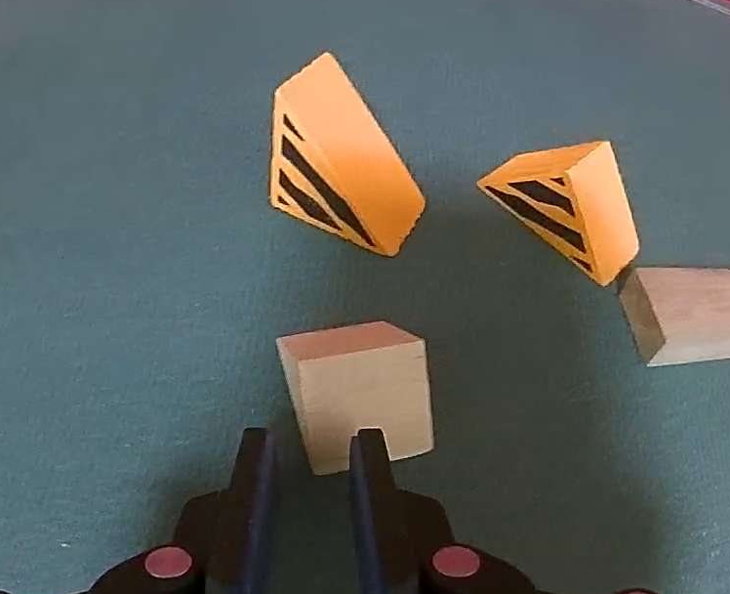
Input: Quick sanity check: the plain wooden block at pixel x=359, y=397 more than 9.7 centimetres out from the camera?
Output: yes
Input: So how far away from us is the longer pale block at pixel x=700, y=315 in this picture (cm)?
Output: Roughly 16.7 centimetres.
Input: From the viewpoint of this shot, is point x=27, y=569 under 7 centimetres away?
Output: no
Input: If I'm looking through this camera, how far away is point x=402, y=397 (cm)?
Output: Point x=402, y=397 sits about 13.6 centimetres away.
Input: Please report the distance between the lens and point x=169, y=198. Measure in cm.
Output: I'd estimate 18.3 centimetres.
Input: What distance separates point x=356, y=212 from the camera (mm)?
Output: It's 171 millimetres away.
